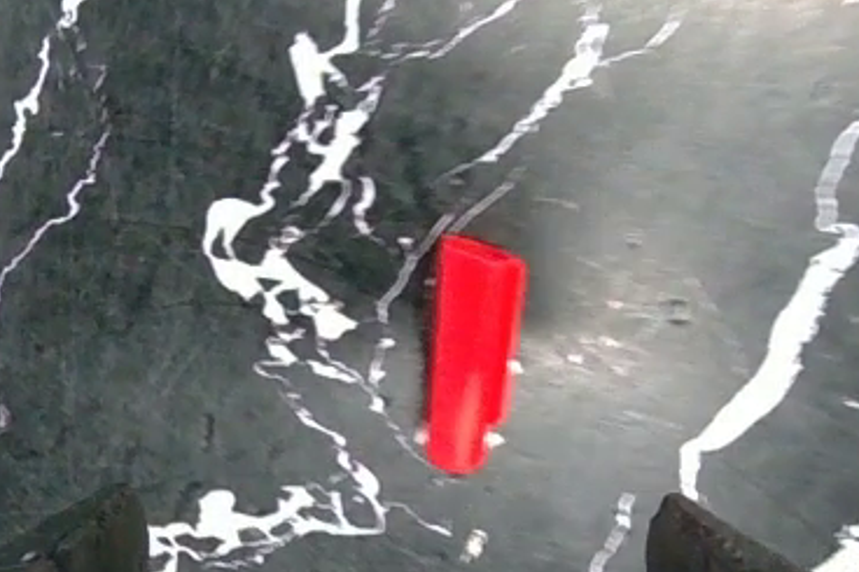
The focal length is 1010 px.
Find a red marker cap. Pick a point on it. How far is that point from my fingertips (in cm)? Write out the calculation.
Where the fingertips would meet: pixel (392, 515), depth ≈ 14.9 cm
Red marker cap: pixel (479, 274), depth ≈ 16.4 cm
Forward = object depth - fingertip depth = 16.4 - 14.9 = 1.5 cm
Right of the fingertips ≈ 1.4 cm
Down from the fingertips ≈ -3.7 cm
Straight-line distance = √(forward² + right² + down²) = √(1.5² + 1.4² + (-3.7)²) = 4.2 cm
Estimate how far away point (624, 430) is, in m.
0.189
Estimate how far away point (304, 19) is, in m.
0.151
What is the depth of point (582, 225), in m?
0.170
